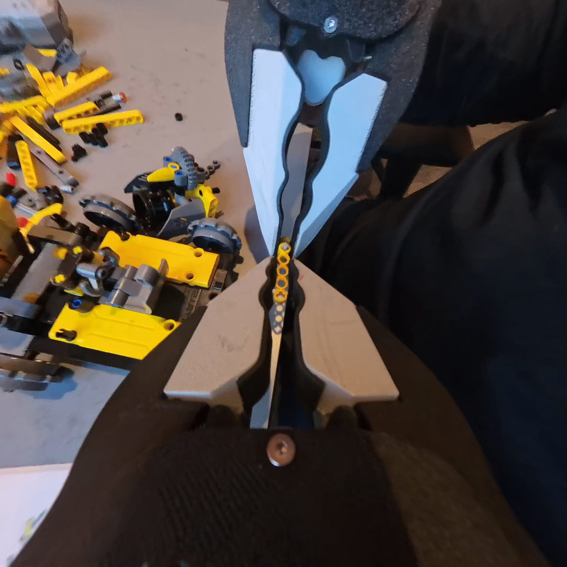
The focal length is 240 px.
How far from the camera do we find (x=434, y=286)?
0.15 m

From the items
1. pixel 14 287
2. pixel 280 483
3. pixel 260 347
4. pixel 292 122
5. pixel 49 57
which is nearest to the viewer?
pixel 280 483

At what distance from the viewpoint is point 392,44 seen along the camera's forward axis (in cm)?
10.8

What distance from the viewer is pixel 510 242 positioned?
0.431 ft

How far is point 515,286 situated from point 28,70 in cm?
48.0

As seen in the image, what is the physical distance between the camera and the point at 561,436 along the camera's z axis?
107mm

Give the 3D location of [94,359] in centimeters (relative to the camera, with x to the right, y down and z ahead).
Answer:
(-11.1, 4.5, 14.0)

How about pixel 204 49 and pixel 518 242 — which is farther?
pixel 204 49

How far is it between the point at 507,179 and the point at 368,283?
110 mm

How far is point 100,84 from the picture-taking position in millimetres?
261

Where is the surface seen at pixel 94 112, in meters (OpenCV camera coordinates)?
(-0.190, -0.172, 0.239)

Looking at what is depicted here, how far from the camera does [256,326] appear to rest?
86 mm

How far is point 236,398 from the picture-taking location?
0.223ft

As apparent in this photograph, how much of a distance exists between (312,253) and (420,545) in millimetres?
255

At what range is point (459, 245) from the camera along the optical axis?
0.493 ft

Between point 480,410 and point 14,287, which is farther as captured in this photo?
point 14,287

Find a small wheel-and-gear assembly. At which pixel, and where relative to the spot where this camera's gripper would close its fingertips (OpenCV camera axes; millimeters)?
(178, 190), offset (-78, -54, 24)
